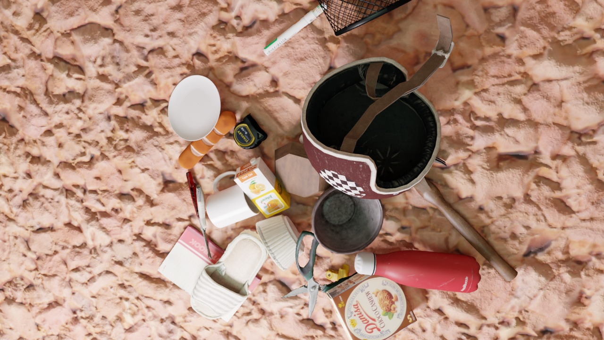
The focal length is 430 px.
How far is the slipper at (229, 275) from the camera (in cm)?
95.6
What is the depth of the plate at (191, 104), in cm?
89.0
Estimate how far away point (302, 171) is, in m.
0.854
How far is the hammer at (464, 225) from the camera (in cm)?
85.3
